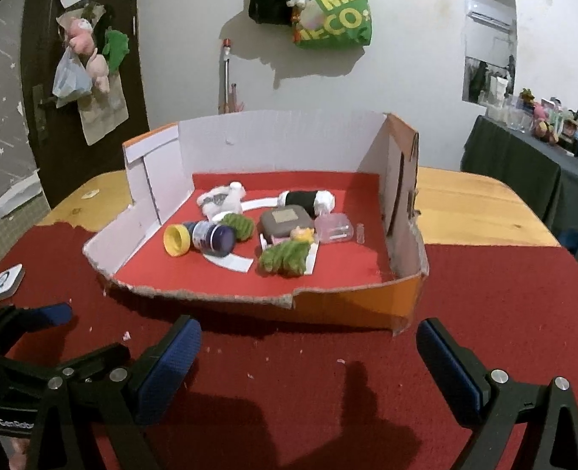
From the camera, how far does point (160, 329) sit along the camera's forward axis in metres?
0.176

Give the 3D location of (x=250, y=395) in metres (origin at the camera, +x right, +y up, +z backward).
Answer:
(-0.025, -0.095, -0.134)

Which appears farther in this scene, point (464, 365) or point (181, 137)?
point (181, 137)

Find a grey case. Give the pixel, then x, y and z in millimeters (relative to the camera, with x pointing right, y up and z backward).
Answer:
(286, 224), at (-2, 10, -243)

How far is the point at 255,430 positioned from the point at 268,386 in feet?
0.098

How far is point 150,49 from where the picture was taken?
1087 mm

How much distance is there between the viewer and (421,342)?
9.3 cm

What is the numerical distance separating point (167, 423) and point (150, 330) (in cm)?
7.8

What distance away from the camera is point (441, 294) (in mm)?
182

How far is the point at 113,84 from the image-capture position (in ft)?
3.212

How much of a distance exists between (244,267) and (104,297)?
149 millimetres

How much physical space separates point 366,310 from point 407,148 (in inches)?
4.93

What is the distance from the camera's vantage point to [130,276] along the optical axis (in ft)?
0.718

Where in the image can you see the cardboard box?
(352, 304)

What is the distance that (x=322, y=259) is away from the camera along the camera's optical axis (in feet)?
0.733

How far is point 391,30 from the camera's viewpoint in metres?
0.826

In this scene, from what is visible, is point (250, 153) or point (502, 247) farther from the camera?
point (250, 153)

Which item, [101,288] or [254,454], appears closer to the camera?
[254,454]

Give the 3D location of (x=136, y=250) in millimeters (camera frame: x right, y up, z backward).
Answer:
(-169, -15, -254)

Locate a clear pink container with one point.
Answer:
(333,228)

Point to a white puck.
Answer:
(6, 281)
